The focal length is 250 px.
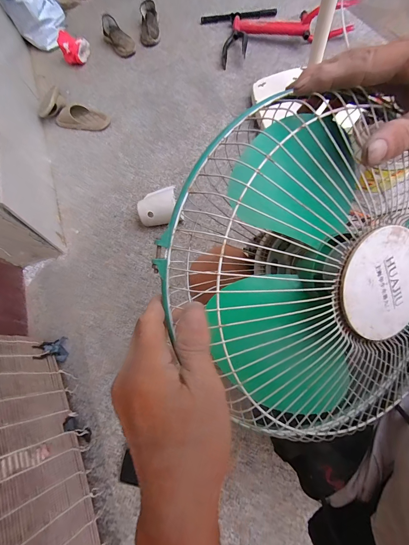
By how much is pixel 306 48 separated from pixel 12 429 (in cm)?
166.3

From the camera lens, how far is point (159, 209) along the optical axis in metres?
0.785

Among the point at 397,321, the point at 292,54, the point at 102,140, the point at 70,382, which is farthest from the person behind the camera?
the point at 292,54

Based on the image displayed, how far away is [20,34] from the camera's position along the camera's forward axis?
120.0 cm

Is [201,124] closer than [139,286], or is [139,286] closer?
[139,286]

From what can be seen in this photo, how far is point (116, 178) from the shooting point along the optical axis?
3.138 ft

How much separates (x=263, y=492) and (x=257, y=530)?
69 mm

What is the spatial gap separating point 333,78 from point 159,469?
271mm

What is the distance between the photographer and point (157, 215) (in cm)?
79.3

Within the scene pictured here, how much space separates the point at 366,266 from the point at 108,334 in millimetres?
721

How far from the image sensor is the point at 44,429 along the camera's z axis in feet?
1.818

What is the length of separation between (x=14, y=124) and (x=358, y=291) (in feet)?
3.830

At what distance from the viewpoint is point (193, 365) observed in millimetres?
157

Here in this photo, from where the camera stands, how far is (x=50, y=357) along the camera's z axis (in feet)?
2.210

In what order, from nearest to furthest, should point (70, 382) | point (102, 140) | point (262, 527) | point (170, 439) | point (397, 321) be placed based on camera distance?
1. point (170, 439)
2. point (397, 321)
3. point (262, 527)
4. point (70, 382)
5. point (102, 140)

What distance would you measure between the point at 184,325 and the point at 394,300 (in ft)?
0.561

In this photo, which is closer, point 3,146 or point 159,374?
point 159,374

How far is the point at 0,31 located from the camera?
1.080 m

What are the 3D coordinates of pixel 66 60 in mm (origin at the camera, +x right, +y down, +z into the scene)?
(-636, -979, 1162)

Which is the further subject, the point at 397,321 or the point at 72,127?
the point at 72,127

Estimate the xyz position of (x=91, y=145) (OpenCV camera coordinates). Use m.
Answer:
(-0.458, -0.515, 1.020)

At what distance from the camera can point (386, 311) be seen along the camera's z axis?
200 millimetres

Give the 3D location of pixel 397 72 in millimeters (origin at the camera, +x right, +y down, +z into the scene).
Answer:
(129, -133, 164)
